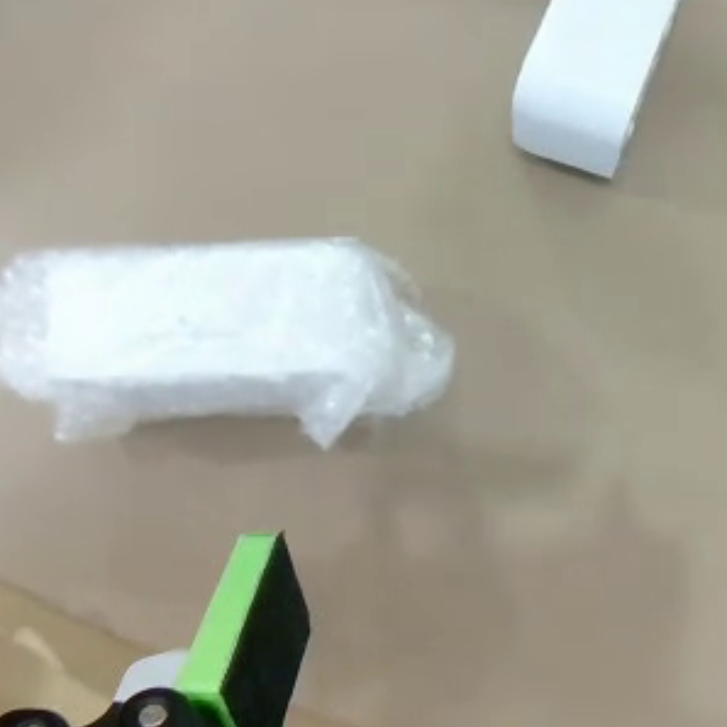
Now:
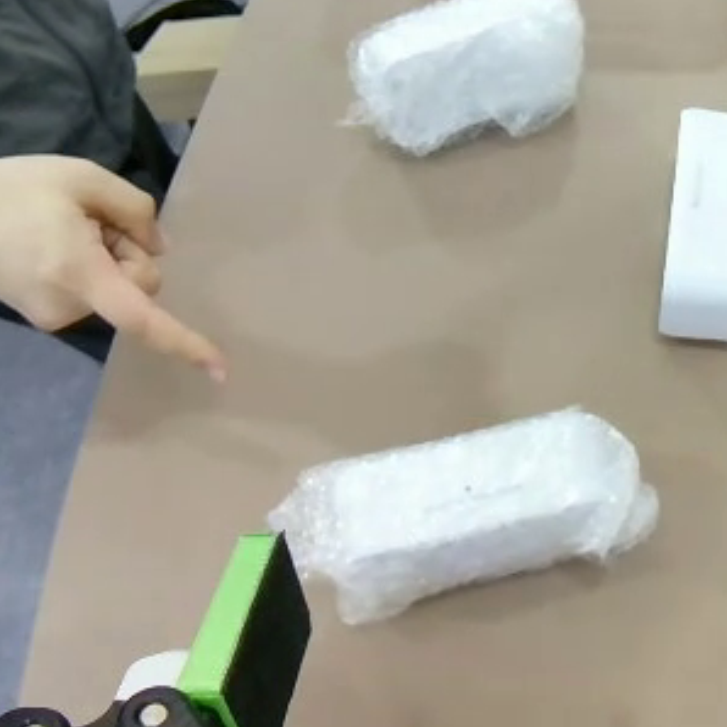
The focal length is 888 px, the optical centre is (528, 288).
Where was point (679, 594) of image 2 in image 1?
[450, 483]
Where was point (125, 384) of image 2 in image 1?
out of view
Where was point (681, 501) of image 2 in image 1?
[485, 365]
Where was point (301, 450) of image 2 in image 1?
[68, 204]
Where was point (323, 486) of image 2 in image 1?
[26, 279]
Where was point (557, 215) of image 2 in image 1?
out of view
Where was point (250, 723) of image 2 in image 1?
on the gripper
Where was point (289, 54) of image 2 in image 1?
out of view
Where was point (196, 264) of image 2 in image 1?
out of view
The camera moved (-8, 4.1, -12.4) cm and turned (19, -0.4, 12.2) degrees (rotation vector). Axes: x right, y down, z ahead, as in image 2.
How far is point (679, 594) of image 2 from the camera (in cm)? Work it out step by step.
Match in image 1: (450, 483)
Lens distortion: too large to triangulate
Depth by eye ~ 44.7 cm
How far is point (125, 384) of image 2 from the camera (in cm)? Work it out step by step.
Match in image 1: out of view, so can't triangulate
Depth by eye ~ 53.8 cm
